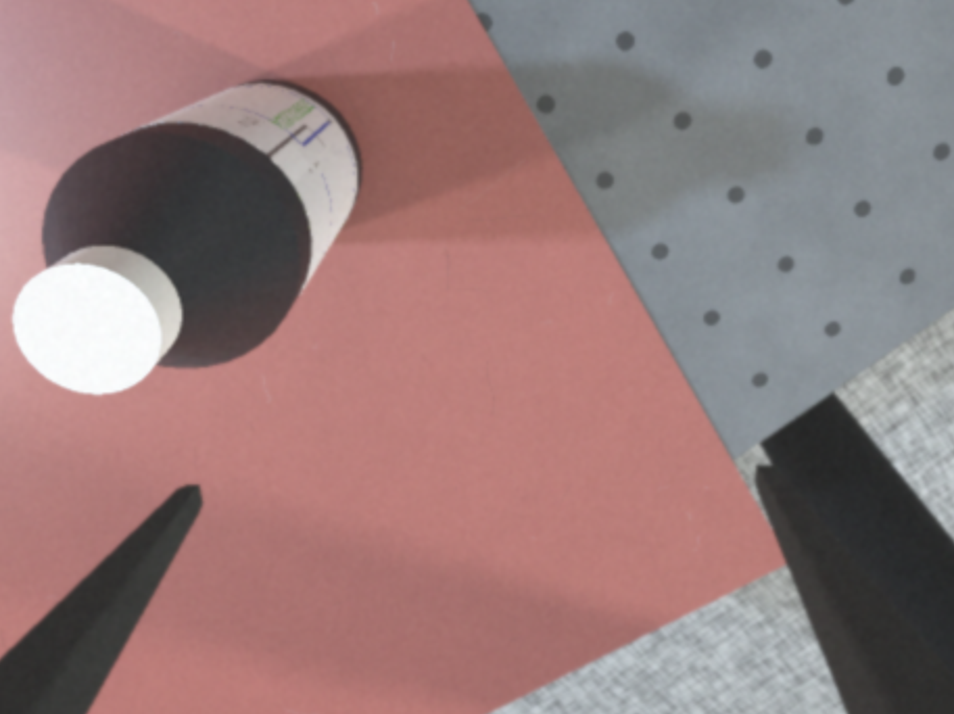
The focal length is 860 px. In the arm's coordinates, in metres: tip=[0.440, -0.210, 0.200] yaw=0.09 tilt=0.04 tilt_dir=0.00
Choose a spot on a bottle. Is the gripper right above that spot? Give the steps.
Bottle: pixel (188, 236)
Going straight down, the gripper lands at: (490, 168)
Offset right in the picture ≈ -0.071 m
Offset up in the picture ≈ 0.017 m (measured parallel to the ground, though from here the point appears below the landing spot)
Picture right, in the arm's axes = (cos(yaw), sin(yaw)) = (cos(0.09), sin(0.09)) = (0.996, 0.090)
Picture up, in the arm's axes = (-sin(yaw), cos(yaw)) = (-0.090, 0.996)
Move = offset right * picture right + offset up * picture up = -0.071 * (0.996, 0.090) + 0.017 * (-0.090, 0.996) = (-0.072, 0.011) m
New position = tip + move = (0.440, -0.210) + (-0.072, 0.011) = (0.368, -0.199) m
Length of the move = sqrt((-0.072)^2 + 0.011^2) = 0.073 m
Lined up (within 0.02 m)? 0.073 >= 0.02, so no
